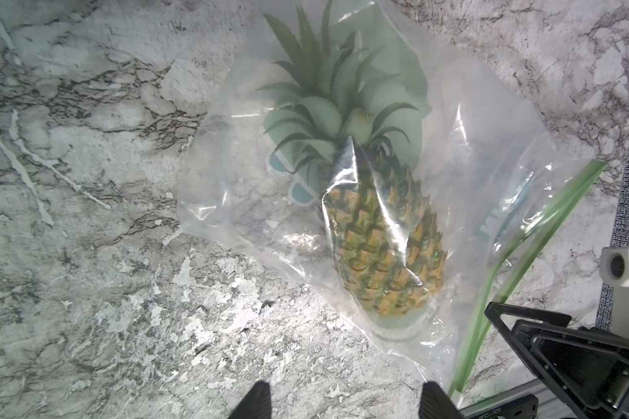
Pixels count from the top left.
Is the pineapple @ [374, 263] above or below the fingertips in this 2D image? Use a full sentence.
In the 2D image, the pineapple @ [374, 263] is above the fingertips.
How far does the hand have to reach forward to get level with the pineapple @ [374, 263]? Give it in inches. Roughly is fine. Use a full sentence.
Along where the gripper points, the separation between its tips and the pineapple @ [374, 263] is 5 in.
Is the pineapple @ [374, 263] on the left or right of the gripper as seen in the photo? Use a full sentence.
Aligning the TCP with the pineapple @ [374, 263] requires a shift to the right.
